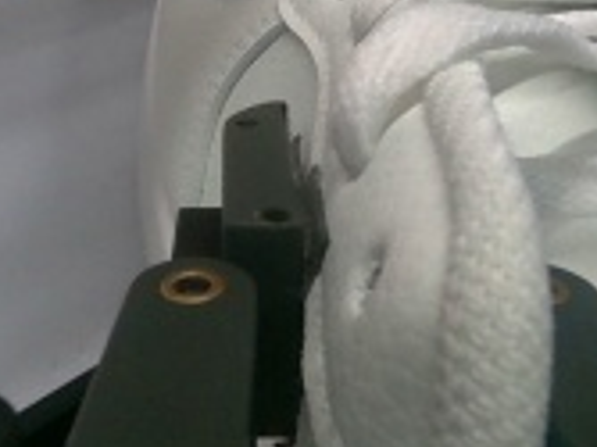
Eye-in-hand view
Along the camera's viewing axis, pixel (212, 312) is 7.4 cm out.
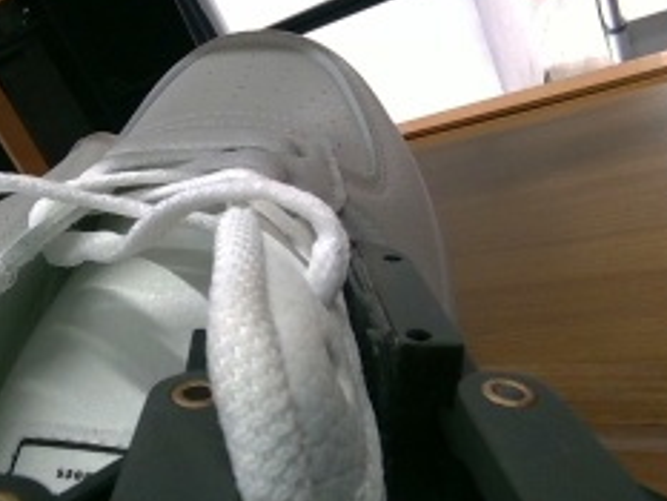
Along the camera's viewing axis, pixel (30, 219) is 11.8 cm out.
